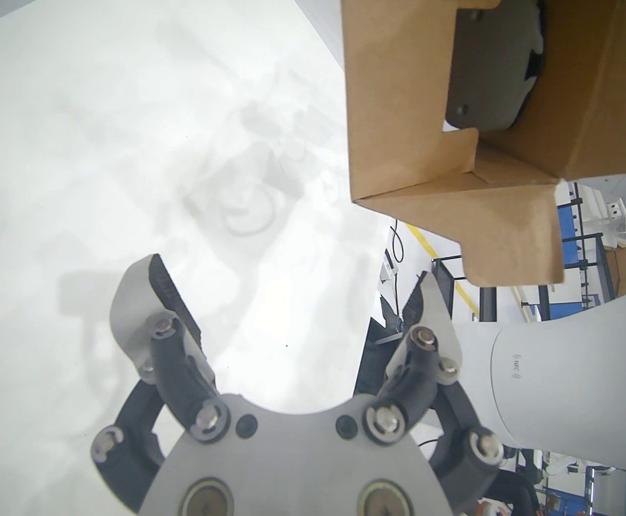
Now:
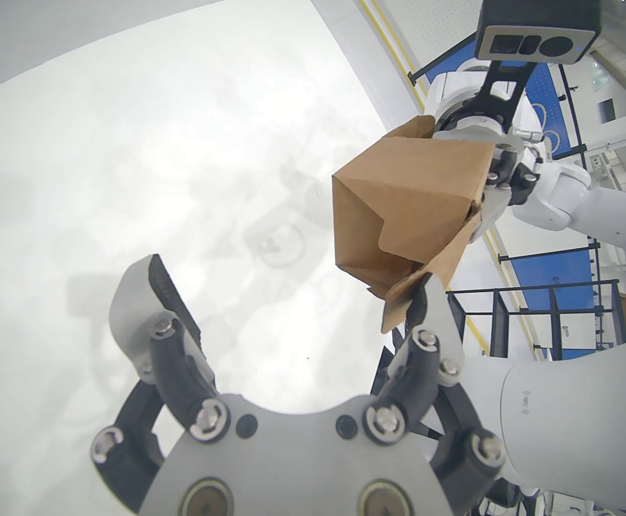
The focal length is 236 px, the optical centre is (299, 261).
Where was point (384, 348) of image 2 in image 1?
[371, 319]
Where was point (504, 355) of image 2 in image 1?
[494, 319]
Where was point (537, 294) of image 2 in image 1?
hidden
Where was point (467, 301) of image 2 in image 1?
[455, 266]
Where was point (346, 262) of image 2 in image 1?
moved
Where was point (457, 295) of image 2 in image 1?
[444, 262]
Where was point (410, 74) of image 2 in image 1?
hidden
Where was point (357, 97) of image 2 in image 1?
[324, 54]
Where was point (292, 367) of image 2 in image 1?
[270, 355]
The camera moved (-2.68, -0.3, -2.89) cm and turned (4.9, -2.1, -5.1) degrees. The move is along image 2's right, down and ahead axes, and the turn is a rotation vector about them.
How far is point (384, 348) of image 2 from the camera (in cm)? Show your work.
In image 1: (371, 319)
Lens distortion: small
Corrected for the turn = (371, 319) rotated by (-4.9, 2.1, 5.1) degrees = (376, 349)
Shift in x = 376 - 384 = -8 px, too small to triangulate
Estimated depth ≈ 84.8 cm
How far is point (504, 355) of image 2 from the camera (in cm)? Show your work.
In image 1: (494, 319)
Lens distortion: too large to triangulate
Estimated depth ≈ 161.0 cm
